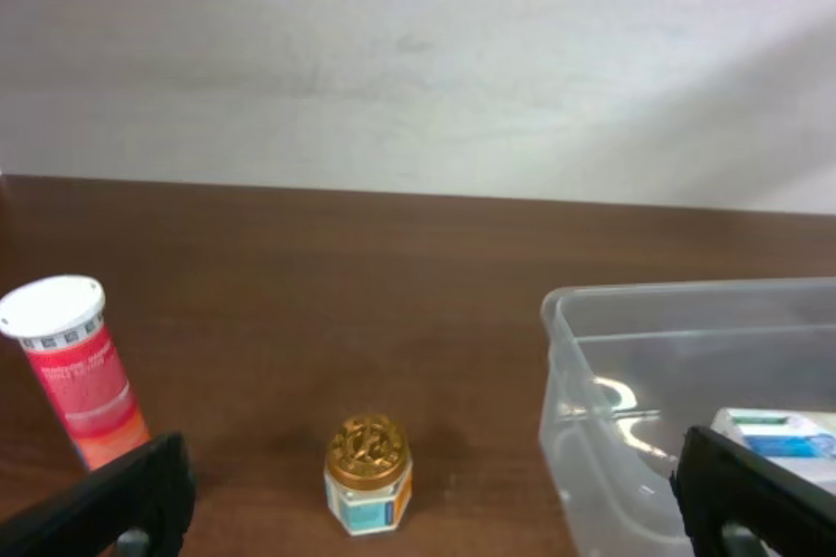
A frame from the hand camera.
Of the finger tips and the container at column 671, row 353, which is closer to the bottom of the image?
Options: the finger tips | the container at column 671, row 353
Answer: the finger tips
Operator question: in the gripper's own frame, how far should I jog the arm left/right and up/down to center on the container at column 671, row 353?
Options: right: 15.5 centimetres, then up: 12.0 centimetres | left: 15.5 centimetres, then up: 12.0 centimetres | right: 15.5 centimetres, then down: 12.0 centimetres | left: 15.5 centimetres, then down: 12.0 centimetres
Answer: right: 15.5 centimetres, then down: 12.0 centimetres
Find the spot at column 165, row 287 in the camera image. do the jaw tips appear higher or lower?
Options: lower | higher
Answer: lower
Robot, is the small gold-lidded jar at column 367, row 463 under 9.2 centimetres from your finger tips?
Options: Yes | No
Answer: No
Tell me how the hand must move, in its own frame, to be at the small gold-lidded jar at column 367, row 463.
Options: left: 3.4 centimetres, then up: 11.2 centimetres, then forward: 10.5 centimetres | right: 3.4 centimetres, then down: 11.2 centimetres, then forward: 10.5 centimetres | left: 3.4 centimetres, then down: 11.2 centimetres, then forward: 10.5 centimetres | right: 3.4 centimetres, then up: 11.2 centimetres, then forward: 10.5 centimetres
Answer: left: 3.4 centimetres, then down: 11.2 centimetres, then forward: 10.5 centimetres
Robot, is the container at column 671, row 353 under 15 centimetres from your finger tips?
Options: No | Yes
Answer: No
